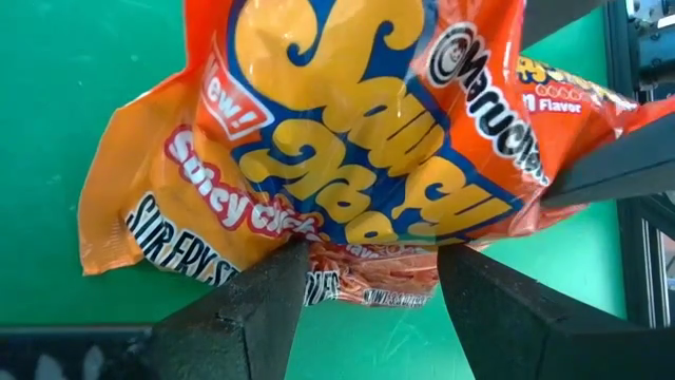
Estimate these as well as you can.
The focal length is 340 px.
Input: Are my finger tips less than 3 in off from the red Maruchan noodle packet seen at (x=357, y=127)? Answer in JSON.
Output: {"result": true}
